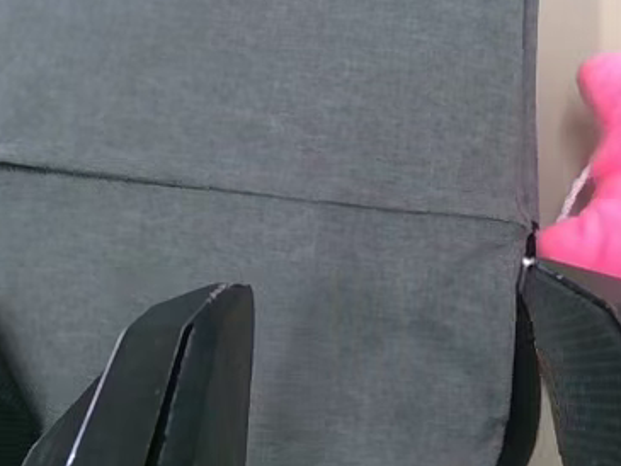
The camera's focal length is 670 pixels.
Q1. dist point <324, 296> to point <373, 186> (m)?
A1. 0.034 m.

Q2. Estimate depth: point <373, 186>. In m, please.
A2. 0.179 m.

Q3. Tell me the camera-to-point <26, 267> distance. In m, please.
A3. 0.188 m.

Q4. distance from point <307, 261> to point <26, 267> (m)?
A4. 0.081 m.

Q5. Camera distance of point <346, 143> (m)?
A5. 0.188 m.

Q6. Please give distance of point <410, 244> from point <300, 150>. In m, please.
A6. 0.044 m.

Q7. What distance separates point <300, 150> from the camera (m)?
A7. 0.190 m.

